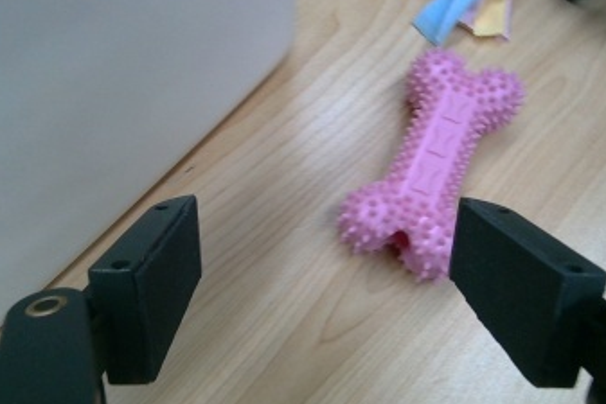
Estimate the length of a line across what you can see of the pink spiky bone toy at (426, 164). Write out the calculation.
Actual span ≈ 9.5 cm
Opposite edges: (391, 246), (467, 70)
Span in the image = √((467 - 391)² + (246 - 70)²) = 192 px
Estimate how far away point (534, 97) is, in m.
0.217
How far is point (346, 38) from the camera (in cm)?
23.7
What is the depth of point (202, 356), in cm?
17.1
